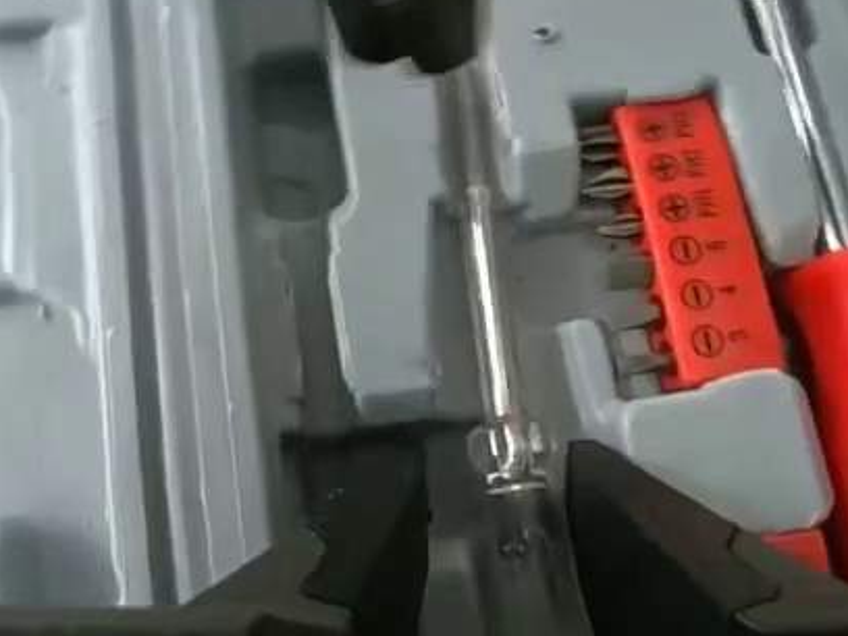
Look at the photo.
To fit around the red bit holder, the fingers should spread 1.6 centimeters.
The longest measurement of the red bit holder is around 4.4 centimeters.
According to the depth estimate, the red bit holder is 10.1 centimeters from the camera.
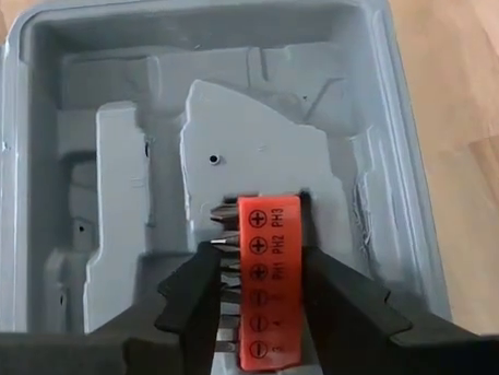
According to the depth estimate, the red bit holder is 9.1 centimeters from the camera.
